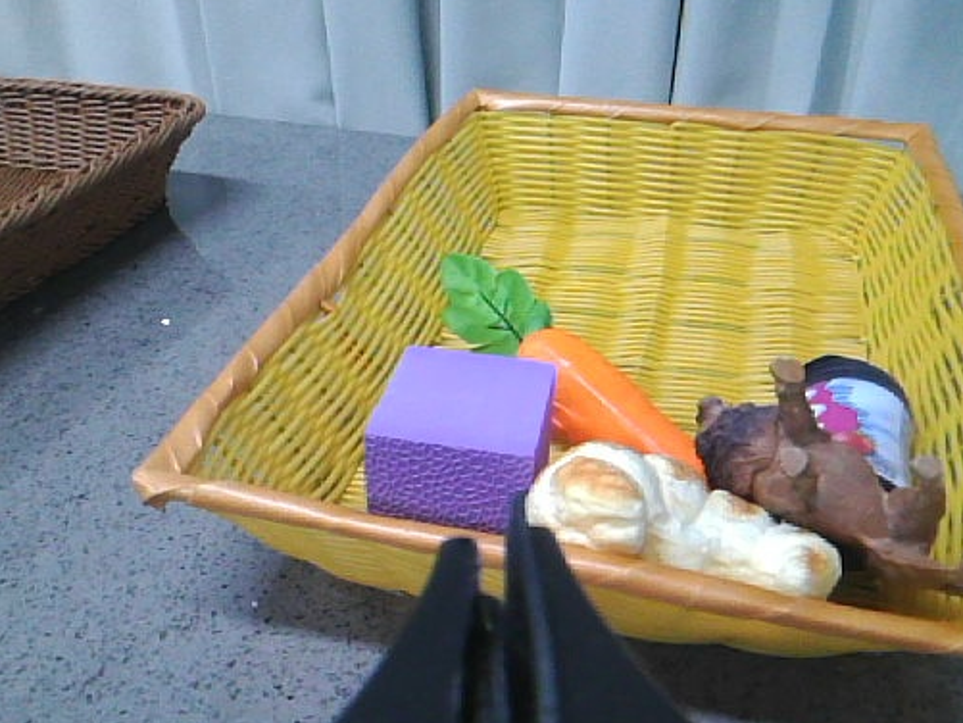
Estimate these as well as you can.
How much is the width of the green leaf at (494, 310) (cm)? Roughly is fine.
about 5 centimeters
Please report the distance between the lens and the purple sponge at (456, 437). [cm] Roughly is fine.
about 32 centimeters
